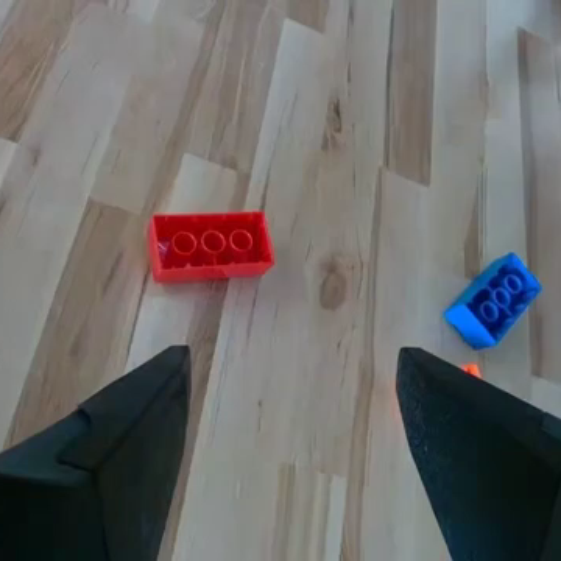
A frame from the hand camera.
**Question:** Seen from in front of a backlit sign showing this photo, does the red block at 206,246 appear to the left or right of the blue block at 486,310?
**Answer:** left

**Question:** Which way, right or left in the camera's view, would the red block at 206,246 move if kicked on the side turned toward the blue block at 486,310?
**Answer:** left

